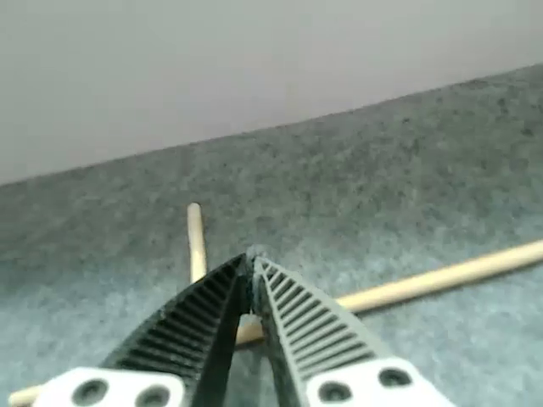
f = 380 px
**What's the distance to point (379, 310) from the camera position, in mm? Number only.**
115

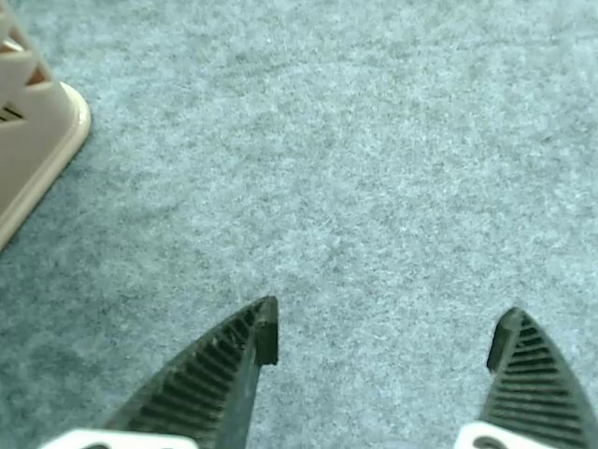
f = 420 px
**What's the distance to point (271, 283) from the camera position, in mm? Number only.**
164

